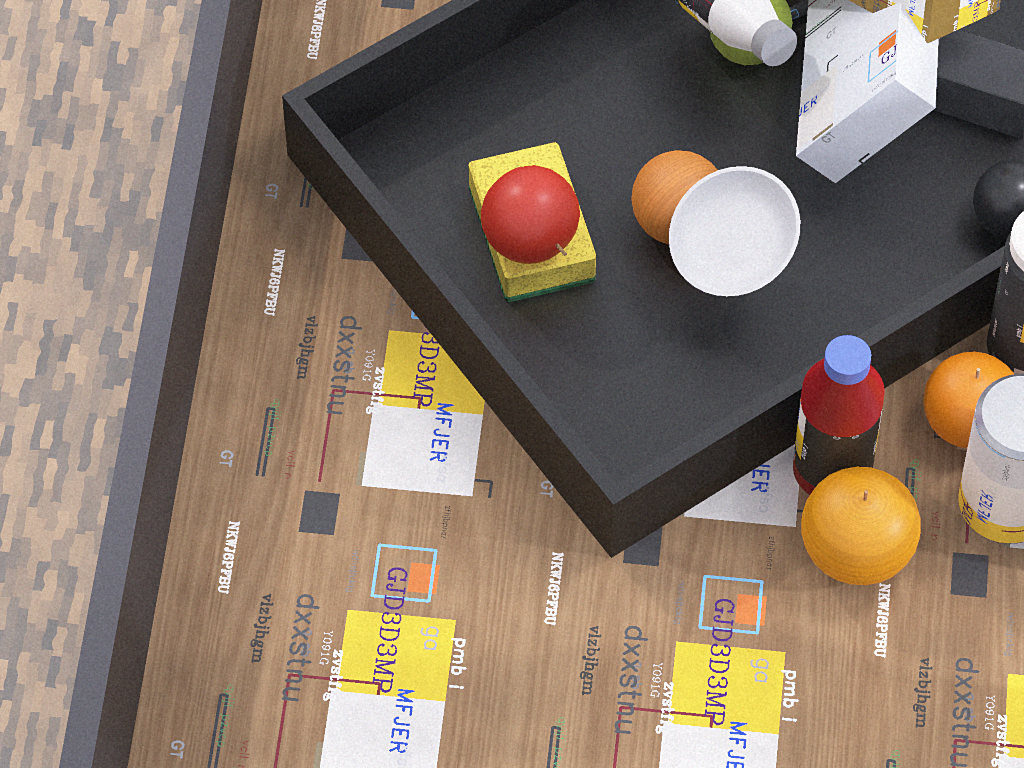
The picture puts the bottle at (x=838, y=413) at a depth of 2.6m.
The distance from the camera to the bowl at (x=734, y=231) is 2.7m.
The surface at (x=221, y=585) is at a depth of 2.6m.
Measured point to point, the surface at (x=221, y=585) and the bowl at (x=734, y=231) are 0.4m apart.
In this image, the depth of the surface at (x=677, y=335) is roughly 2.7m.
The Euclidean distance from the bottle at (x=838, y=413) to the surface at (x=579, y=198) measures 0.3m.
